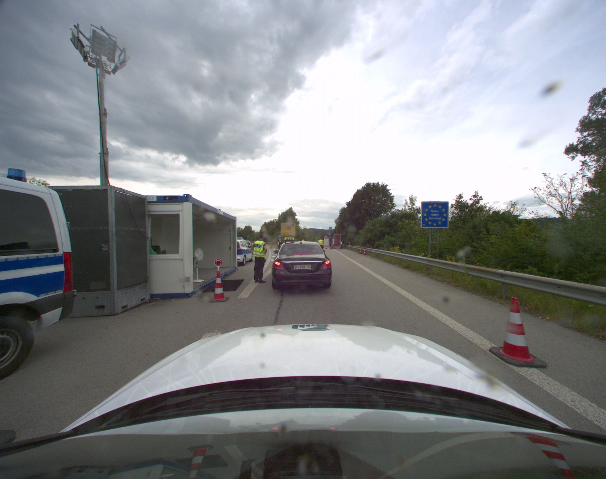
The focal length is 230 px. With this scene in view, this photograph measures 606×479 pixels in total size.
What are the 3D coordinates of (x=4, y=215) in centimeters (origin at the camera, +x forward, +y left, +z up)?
(279, 373, 27)

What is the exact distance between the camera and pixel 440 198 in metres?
13.2

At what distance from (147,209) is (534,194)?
14574 millimetres

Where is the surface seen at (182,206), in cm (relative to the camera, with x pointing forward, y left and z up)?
(622, 341, 85)

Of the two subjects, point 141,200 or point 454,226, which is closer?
point 141,200

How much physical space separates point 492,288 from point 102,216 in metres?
9.63

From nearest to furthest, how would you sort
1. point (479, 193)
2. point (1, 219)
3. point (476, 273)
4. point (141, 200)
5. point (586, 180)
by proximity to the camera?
1. point (1, 219)
2. point (141, 200)
3. point (476, 273)
4. point (586, 180)
5. point (479, 193)

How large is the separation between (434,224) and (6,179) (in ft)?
48.8

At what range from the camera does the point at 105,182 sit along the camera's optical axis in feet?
17.4

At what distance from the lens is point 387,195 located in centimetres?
4155

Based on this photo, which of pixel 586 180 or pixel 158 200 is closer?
pixel 158 200

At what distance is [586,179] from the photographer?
8497mm

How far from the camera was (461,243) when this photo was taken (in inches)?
477

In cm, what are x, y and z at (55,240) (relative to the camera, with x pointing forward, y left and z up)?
(307, 340, -3)

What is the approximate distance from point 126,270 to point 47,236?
7.25 ft

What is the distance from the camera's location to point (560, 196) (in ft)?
28.9

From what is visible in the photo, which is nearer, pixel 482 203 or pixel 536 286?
pixel 536 286

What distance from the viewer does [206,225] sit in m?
12.0

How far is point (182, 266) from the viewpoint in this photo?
245 inches

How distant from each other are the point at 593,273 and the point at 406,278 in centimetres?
466

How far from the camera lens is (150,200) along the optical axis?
612 cm

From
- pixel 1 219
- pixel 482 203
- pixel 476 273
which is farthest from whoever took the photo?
pixel 482 203

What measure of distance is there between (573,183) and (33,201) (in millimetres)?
14200
